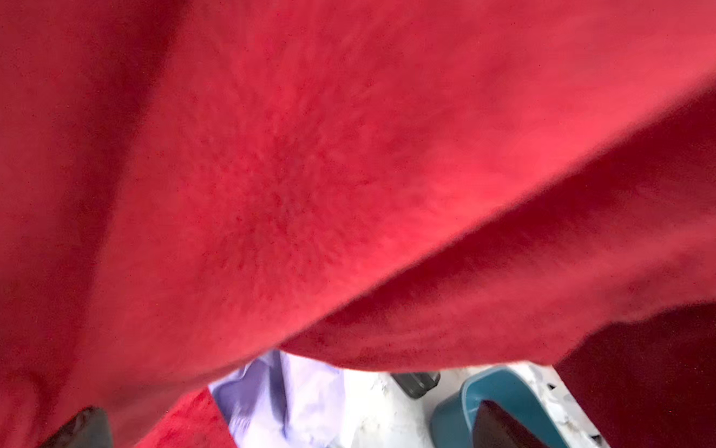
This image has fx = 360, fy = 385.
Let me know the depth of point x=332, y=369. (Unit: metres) 0.328 metres
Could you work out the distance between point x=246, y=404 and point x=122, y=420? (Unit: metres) 0.205 metres
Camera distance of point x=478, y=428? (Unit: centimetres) 10.0 centimetres
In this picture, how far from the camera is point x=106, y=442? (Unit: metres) 0.079 metres
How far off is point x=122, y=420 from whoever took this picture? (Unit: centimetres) 11.6 centimetres
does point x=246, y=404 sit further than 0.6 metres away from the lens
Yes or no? no
